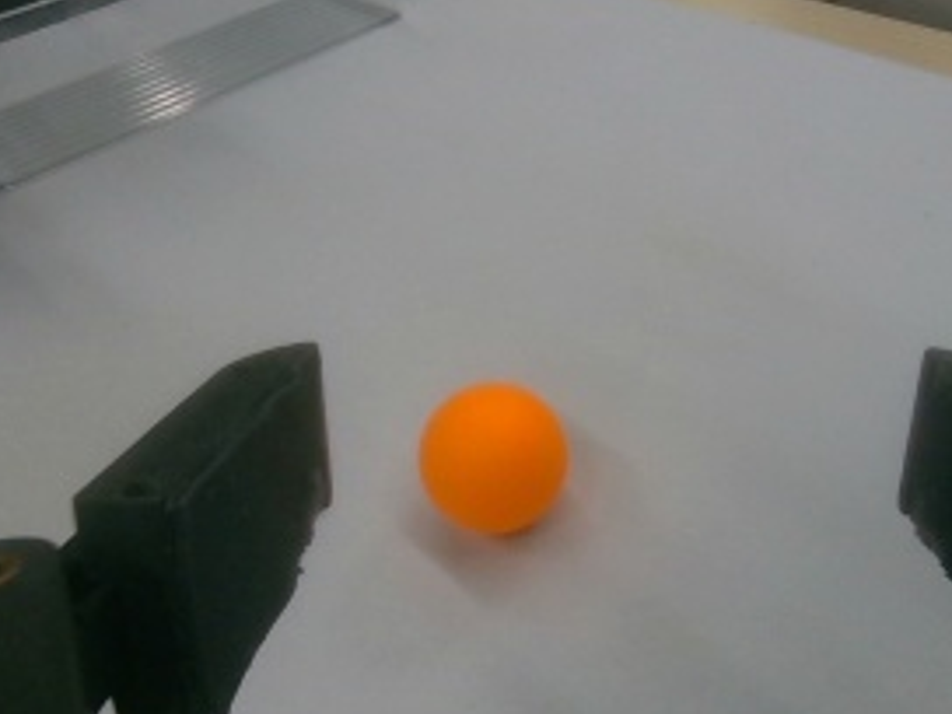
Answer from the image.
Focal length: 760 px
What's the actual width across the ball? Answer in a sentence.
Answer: Edge to edge, the ball spans 38 mm.
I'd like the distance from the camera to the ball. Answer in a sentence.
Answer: Seen from the camera, the ball lies at a depth of 191 mm.
